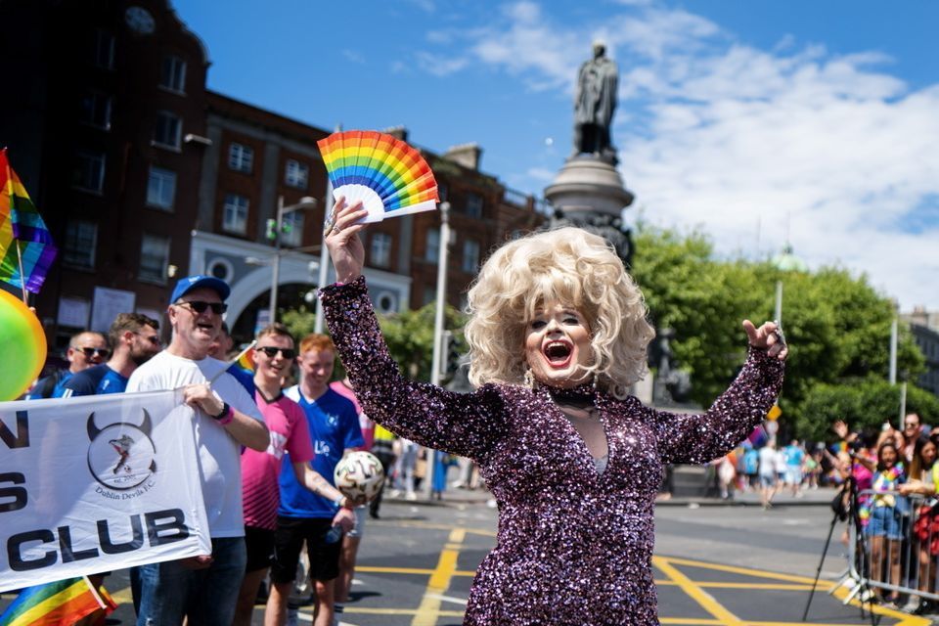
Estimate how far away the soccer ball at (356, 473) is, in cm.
548.0
